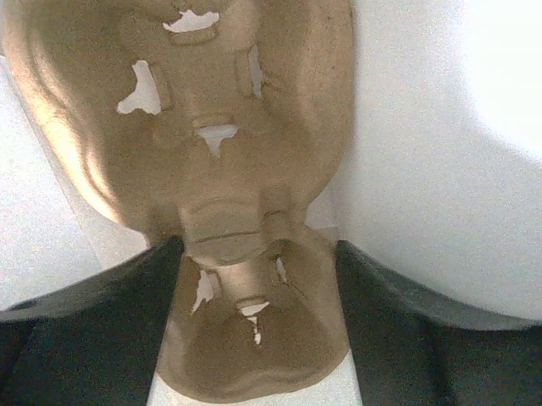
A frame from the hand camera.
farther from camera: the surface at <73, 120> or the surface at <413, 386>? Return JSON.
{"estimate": "surface at <73, 120>"}

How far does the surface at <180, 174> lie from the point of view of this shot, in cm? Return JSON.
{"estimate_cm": 13.0}

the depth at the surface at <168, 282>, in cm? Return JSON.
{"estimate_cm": 13.2}

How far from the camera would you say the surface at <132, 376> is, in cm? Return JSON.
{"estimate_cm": 9.9}

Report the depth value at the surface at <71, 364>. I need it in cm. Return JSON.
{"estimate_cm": 6.9}

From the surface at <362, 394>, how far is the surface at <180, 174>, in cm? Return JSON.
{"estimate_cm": 10.0}

